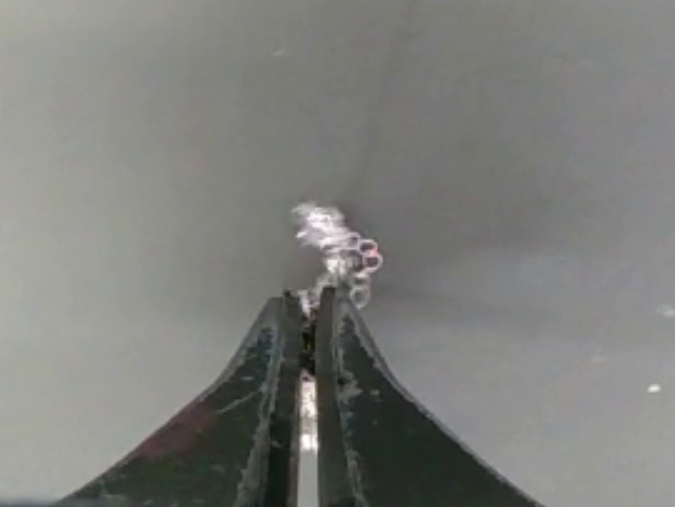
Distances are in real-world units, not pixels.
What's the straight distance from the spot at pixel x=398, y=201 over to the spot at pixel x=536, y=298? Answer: 3.1 centimeters
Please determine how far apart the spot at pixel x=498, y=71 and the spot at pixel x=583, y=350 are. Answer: 5.6 centimeters
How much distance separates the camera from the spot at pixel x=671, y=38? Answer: 13.8 centimeters
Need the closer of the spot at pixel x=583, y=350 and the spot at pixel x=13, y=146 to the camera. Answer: the spot at pixel x=13, y=146
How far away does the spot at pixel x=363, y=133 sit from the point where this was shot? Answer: 14.1 centimeters
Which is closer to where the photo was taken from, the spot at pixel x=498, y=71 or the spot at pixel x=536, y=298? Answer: the spot at pixel x=498, y=71
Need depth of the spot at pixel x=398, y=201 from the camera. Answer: 14.8 centimeters
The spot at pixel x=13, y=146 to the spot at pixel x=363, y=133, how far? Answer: 4.9 centimeters
